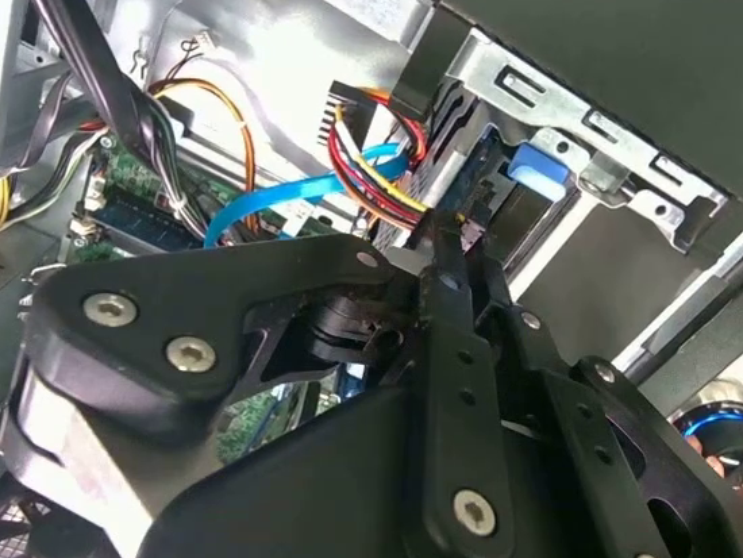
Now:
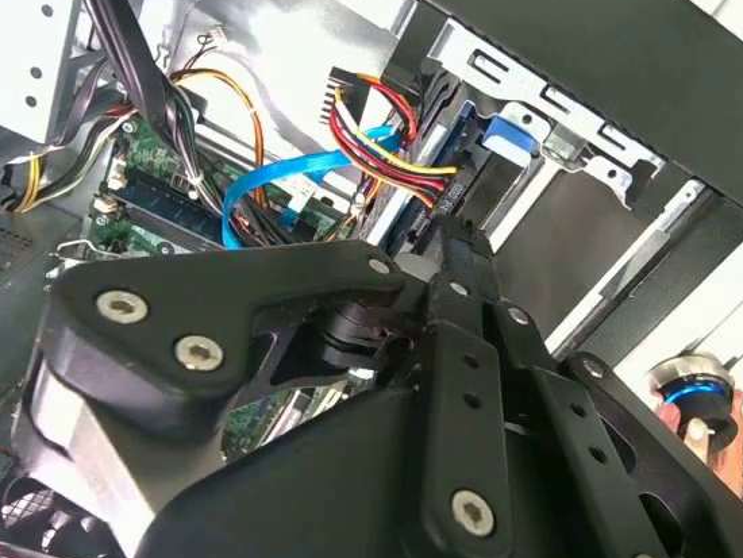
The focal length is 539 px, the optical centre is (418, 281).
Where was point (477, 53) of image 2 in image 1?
[507, 70]
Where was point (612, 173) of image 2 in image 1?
[661, 209]
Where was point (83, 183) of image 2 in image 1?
[58, 201]
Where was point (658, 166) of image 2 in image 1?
[719, 204]
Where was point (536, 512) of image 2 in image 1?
on the gripper
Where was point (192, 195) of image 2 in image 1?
[177, 216]
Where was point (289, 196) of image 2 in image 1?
[284, 219]
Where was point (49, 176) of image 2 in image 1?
[22, 194]
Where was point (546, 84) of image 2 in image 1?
[590, 108]
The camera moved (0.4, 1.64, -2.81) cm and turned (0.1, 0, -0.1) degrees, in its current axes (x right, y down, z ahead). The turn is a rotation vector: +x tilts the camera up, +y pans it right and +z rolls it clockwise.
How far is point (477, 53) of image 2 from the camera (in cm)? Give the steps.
Match in image 1: (507, 70)
Lens distortion: small
Without the rotation = (507, 70) rotated by (-0.1, 0, 0.1) degrees = (507, 71)
Parallax in x = 507 - 477 = 30 px
Pixels from centre = 507 - 418 = 89 px
Depth = (focal length * move right - pixels from centre * move ahead) / parallax = (539 * 0.4 - 89 * (-2.81)) / 30 = (215.6 - (-250.09)) / 30 = 465.69 / 30 = 15.5 cm
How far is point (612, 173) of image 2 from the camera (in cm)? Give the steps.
Match in image 1: (661, 209)
Lens distortion: small
Without the rotation = (661, 209) rotated by (-0.1, 0, 0.1) degrees = (661, 210)
Parallax in x = 661 - 612 = 49 px
Pixels from centre = 661 - 418 = 243 px
Depth = (focal length * move right - pixels from centre * move ahead) / parallax = (539 * 0.4 - 243 * (-2.81)) / 49 = (215.6 - (-682.83)) / 49 = 898.43 / 49 = 18.3 cm
